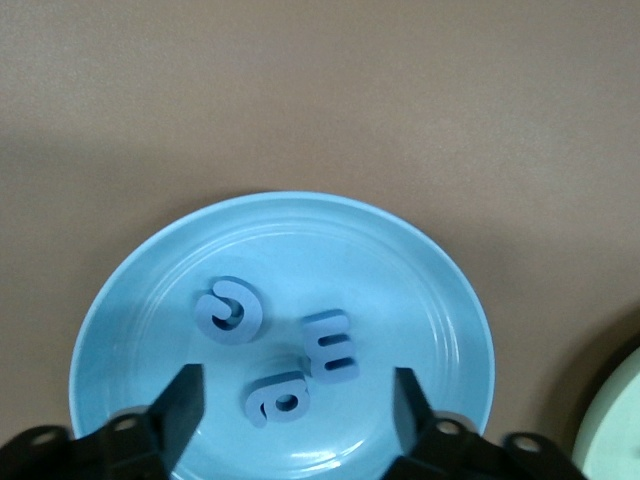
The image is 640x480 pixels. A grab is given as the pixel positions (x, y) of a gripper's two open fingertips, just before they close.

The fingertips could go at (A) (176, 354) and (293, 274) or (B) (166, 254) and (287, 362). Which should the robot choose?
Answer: A

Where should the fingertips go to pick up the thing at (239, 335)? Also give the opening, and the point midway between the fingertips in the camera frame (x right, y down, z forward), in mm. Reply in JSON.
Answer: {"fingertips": [[176, 315], [280, 306]], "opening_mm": 49, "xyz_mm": [-45, 32, 185]}

